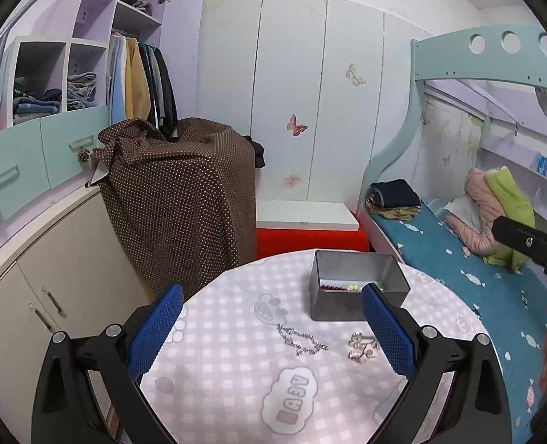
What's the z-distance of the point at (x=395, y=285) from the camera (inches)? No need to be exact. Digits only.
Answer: 12
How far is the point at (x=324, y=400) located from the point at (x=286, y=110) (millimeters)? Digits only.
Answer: 1335
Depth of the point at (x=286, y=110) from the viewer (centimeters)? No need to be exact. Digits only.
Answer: 121
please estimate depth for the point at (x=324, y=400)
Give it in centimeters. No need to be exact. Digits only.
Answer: 19
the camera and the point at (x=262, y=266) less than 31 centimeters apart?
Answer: No.
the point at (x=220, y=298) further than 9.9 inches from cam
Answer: Yes.
